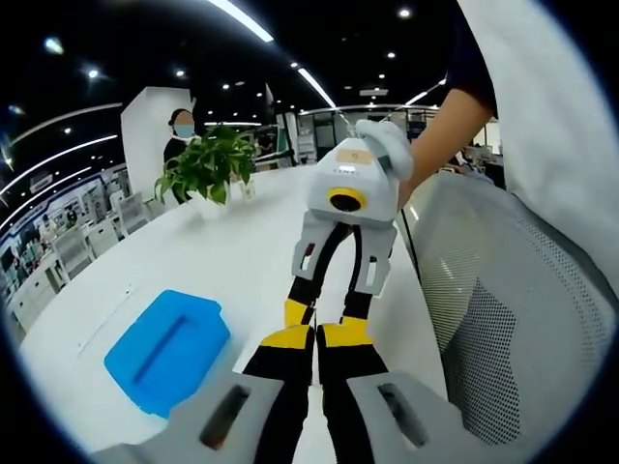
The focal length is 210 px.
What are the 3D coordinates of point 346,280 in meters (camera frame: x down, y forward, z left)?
(0.075, 0.307, -0.051)

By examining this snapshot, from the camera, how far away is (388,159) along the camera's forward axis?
0.446 feet

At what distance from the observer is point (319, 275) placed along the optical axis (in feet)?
0.599

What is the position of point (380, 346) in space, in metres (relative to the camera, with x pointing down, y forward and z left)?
(0.126, 0.192, -0.074)

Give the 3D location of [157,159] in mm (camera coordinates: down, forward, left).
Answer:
(-1083, 2210, 2305)

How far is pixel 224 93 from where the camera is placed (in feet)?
11.235

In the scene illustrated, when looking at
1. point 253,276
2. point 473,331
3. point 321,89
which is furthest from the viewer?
point 321,89

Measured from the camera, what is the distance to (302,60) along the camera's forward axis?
2.869 meters

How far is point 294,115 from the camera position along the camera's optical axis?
493.5 centimetres

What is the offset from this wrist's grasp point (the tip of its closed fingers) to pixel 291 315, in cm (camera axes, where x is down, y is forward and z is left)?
(1.5, 5.3, 2.3)

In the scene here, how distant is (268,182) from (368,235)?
1154mm

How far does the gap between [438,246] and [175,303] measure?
43.1 centimetres

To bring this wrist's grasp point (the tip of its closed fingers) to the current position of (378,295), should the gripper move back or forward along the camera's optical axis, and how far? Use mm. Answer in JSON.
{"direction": "forward", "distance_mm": 45}

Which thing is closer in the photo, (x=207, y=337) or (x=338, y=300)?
(x=207, y=337)

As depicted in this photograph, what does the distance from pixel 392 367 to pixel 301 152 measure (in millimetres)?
5700

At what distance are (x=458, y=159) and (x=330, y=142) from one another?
3.797 metres

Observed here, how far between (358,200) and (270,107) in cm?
206.2

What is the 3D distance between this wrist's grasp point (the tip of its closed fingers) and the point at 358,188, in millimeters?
93

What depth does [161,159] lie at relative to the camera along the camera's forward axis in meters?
2.280

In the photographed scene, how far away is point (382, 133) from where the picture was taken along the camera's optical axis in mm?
131

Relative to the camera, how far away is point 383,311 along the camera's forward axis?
0.238 m

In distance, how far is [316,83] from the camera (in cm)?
389.6

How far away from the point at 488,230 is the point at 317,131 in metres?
5.645

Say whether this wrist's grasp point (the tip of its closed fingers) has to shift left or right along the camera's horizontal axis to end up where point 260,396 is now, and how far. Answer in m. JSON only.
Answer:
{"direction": "left", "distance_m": 0.019}

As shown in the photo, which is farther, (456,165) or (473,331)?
(456,165)

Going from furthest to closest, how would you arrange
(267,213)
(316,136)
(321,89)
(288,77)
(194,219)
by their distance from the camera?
(316,136) → (321,89) → (288,77) → (194,219) → (267,213)
